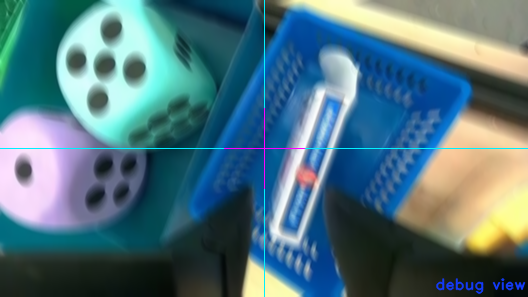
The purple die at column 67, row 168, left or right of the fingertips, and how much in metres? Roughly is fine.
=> That's 0.14 m to the left.
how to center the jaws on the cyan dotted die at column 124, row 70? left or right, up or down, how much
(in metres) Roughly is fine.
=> It needs 0.10 m to the left and 0.04 m up.
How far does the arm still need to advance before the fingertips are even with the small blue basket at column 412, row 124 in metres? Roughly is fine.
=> 0.08 m.
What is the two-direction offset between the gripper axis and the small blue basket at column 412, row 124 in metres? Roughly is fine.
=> 0.09 m to the right and 0.01 m up should do it.
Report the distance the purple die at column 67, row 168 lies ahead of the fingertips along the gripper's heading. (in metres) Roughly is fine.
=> Around 0.07 m forward.
